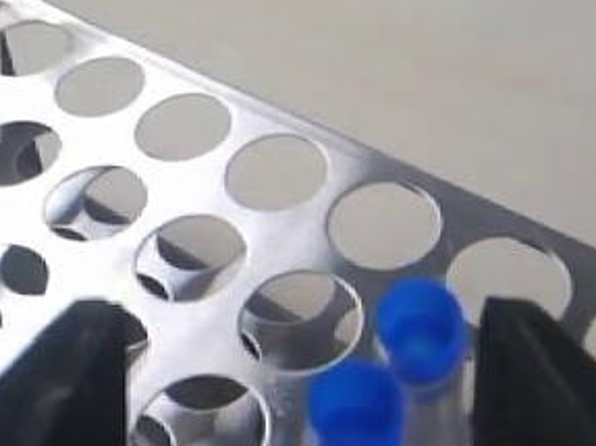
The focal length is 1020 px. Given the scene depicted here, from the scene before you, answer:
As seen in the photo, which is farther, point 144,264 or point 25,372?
point 144,264

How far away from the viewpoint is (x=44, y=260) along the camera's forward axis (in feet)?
0.651

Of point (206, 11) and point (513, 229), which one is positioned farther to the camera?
point (206, 11)

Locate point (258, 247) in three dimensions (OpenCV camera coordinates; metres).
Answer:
(-0.007, 0.005, 0.195)

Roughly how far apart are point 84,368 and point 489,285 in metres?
0.209

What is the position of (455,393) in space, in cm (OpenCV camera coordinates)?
(2.2, 2.3, 14.7)

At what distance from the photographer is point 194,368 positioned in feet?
0.586

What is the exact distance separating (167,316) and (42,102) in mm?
70

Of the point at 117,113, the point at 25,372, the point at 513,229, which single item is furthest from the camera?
the point at 117,113

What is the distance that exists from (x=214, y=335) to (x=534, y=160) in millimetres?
177

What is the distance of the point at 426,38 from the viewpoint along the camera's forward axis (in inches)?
15.01

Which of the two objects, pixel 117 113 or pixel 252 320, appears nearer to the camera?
pixel 252 320

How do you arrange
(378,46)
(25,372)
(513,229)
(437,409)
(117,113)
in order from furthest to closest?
1. (378,46)
2. (117,113)
3. (513,229)
4. (437,409)
5. (25,372)

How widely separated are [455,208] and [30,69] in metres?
0.114

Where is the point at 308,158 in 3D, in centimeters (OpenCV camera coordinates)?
(0.3, -2.1, 34.0)

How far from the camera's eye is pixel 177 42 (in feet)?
1.280

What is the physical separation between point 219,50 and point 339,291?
0.689ft

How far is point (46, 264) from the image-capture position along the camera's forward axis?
19.9 centimetres

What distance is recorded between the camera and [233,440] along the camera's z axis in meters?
0.173

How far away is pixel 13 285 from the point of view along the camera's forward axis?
0.197 m

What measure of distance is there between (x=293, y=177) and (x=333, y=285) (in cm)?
14.5

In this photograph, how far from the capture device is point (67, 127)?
223 millimetres

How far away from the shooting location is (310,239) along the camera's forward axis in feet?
0.641
